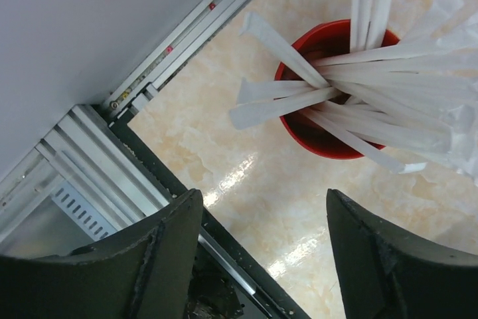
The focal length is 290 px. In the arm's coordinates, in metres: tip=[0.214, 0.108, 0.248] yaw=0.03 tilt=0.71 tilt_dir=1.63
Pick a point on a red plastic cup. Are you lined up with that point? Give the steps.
Red plastic cup: pixel (324, 43)
Where the gripper would land if lowered vertically: (268, 145)
Gap right in the image ~ 0.050 m
Gap up in the image ~ 0.103 m
Image right, in the arm's axes = (cos(yaw), sin(yaw)) = (cos(0.03), sin(0.03)) = (1.000, 0.030)
Image up, in the arm's axes = (-sin(yaw), cos(yaw)) = (-0.030, 1.000)
Move = gap right * image right + gap up * image up = 0.050 * (1.000, 0.030) + 0.103 * (-0.030, 1.000) = (0.047, 0.104) m
New position = tip + move = (0.214, 0.108) + (0.047, 0.104) = (0.261, 0.212) m
Distance to move = sqrt(0.047**2 + 0.104**2) = 0.114 m
Lined up (within 0.02 m)? 0.114 >= 0.02, so no
